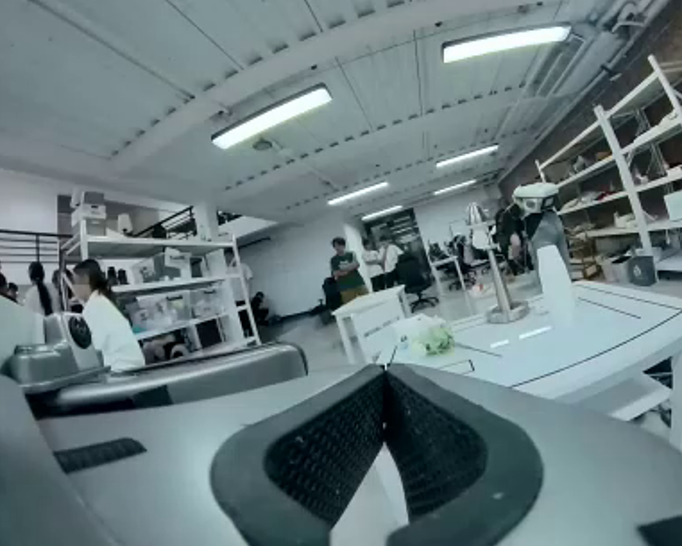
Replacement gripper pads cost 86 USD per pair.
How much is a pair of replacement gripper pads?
86 USD

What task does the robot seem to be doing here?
Tabletop manipulation, exact task unclear

how much farther is pixel x=543, y=135 compared to the point seen at x=434, y=339
Roughly 2.94 metres.

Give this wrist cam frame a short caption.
Gripper view of a busy workshop

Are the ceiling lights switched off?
No, they're on

The point seen at x=555, y=289 or pixel x=326, y=188: which one is farther away from the camera?
Pixel x=326, y=188.

Let me know whether pixel x=326, y=244 is farther from the camera than 2.3 metres.
Yes.

Pixel x=573, y=67 or pixel x=274, y=206: which one is nearer the camera?
Pixel x=573, y=67.

